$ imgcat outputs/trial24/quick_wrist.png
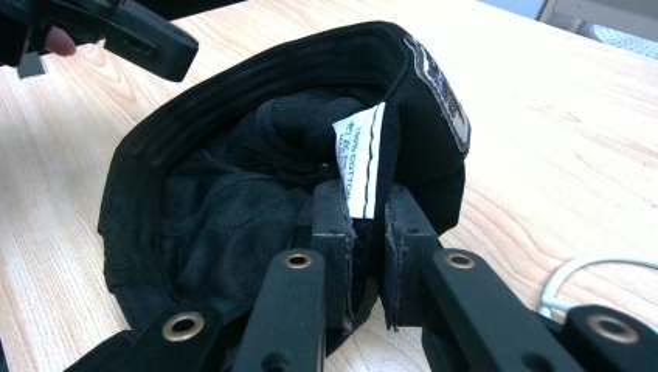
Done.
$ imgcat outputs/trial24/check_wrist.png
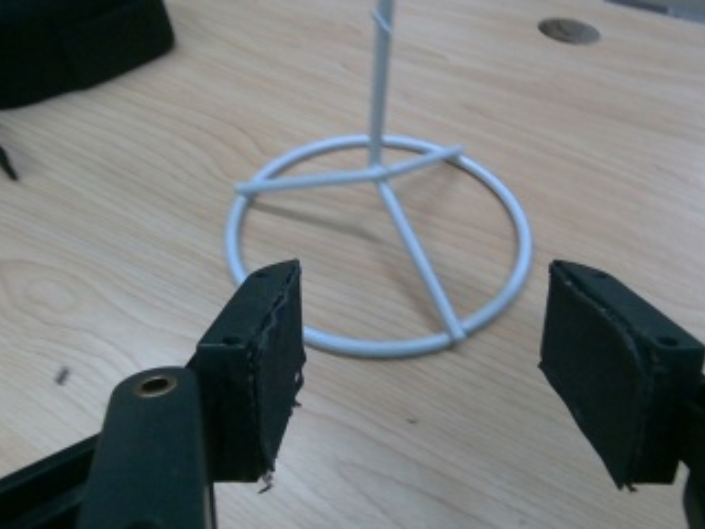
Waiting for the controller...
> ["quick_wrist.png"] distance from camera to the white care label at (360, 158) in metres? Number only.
0.094
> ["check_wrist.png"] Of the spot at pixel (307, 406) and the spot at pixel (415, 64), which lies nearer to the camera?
spot at pixel (307, 406)
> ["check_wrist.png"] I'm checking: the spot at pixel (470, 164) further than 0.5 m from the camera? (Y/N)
N.
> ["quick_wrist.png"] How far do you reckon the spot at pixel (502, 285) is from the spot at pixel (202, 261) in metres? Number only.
0.149
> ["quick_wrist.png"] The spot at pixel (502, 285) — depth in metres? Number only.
0.062
